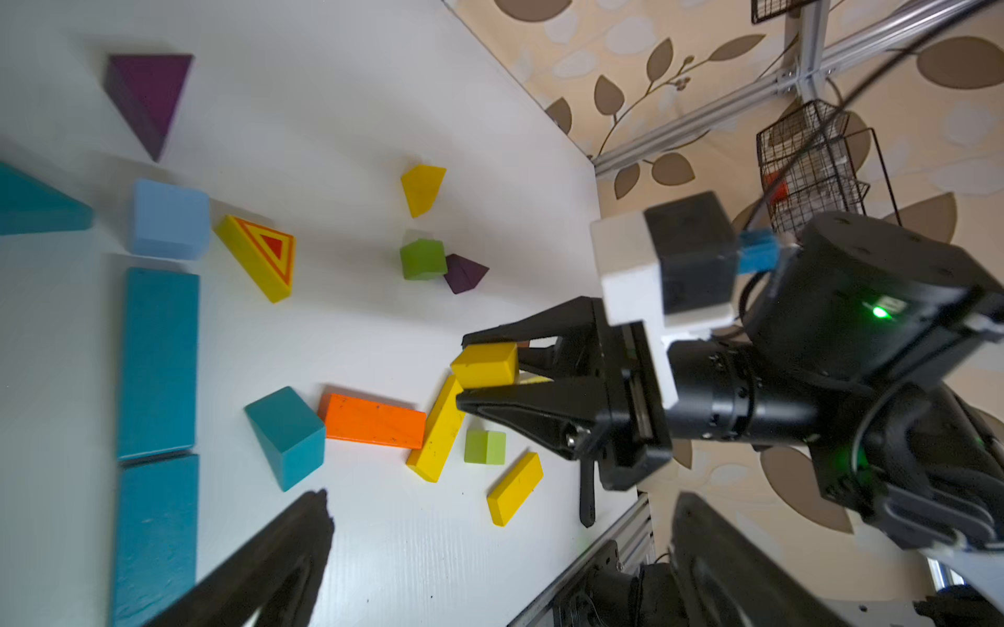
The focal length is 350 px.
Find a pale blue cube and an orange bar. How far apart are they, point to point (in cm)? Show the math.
Pale blue cube: at (172, 229), depth ≈ 18.3 cm
Orange bar: at (357, 421), depth ≈ 26.0 cm
Offset in the image plane ≈ 13.4 cm
Depth offset = 26.0 - 18.3 = 7.7 cm
Total distance = sqrt(offset in the image plane^2 + depth offset^2) = sqrt(13.4^2 + 7.7^2) = 15.5 cm
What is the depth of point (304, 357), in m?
0.25
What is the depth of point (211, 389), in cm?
20.8
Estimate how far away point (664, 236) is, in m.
0.12
